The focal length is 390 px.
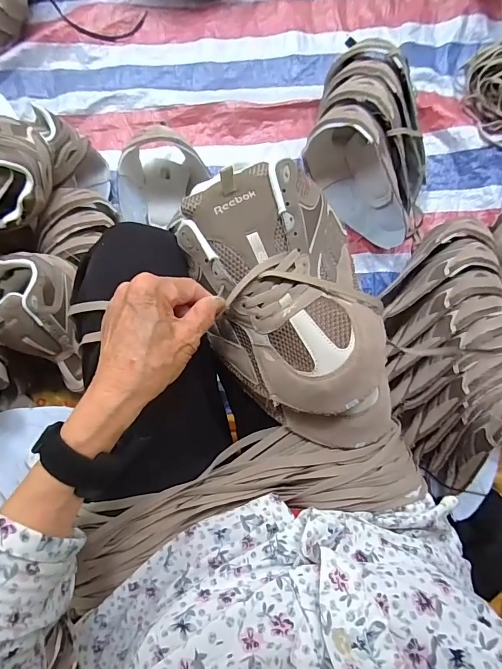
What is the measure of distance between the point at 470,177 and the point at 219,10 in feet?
2.120

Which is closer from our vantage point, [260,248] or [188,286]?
[188,286]

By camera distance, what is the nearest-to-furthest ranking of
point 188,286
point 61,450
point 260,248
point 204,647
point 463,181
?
point 204,647 < point 61,450 < point 188,286 < point 260,248 < point 463,181

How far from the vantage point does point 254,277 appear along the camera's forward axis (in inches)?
13.27

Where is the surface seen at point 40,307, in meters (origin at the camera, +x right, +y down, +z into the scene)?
(-0.327, -0.039, 0.587)

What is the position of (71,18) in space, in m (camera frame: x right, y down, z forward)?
(-0.397, -0.680, 0.903)

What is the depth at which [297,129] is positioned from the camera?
90.4cm

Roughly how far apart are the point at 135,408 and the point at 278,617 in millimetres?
156

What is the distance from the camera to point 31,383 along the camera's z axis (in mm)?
726

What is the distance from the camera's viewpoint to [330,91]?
791 mm

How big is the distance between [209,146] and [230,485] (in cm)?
78.0

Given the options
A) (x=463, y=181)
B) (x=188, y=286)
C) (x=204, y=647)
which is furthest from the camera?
(x=463, y=181)

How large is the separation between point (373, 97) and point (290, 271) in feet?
1.733

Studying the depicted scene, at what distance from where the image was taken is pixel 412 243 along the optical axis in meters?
0.851

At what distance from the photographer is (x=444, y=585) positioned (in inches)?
10.00

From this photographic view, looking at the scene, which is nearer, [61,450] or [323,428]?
[61,450]

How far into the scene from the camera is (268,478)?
0.340 m

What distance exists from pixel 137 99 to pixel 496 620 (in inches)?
40.34

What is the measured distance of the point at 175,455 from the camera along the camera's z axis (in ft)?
1.265

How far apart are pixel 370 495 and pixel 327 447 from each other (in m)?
0.057

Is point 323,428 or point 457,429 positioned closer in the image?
point 323,428

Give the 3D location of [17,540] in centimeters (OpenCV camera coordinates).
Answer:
(-14.5, 12.8, 21.7)

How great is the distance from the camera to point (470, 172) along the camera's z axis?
2.885 ft
